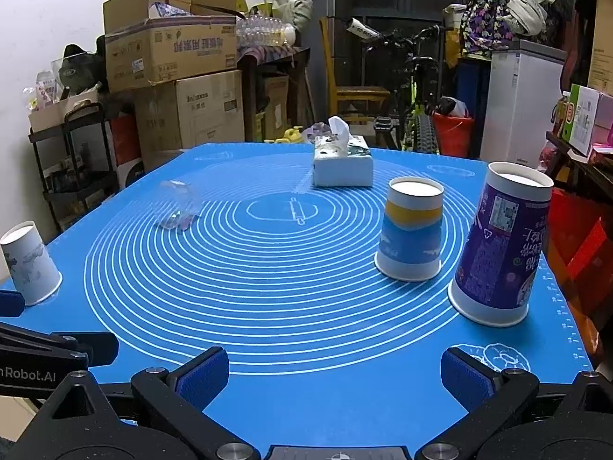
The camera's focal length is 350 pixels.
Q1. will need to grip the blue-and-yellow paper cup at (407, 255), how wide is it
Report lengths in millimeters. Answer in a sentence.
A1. The blue-and-yellow paper cup at (407, 255) is approximately 57 millimeters in width.

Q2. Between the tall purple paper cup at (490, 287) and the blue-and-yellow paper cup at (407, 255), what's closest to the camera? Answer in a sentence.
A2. In this photo, of the tall purple paper cup at (490, 287) and the blue-and-yellow paper cup at (407, 255), the one closer to the camera is the tall purple paper cup.

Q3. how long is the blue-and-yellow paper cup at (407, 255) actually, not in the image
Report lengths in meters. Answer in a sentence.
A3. The actual length of the blue-and-yellow paper cup at (407, 255) is close to 0.100 meters.

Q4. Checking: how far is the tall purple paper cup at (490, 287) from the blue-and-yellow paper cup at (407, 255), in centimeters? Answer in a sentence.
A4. The straight-line distance between the tall purple paper cup at (490, 287) and the blue-and-yellow paper cup at (407, 255) is 8.5 centimeters.

